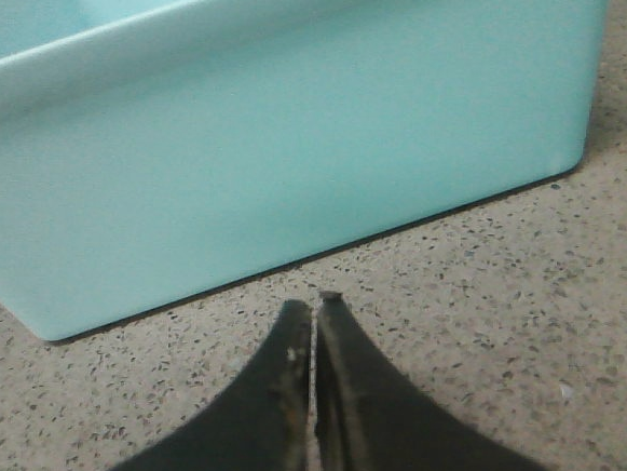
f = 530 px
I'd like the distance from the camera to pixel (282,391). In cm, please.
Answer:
7.6 cm
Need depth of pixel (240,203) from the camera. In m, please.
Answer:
0.179 m
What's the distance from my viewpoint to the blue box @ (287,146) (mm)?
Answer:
169 mm
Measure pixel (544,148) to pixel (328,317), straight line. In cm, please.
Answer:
13.0 cm
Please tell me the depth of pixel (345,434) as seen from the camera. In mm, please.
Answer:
68 mm
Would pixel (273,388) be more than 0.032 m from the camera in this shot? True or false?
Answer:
True
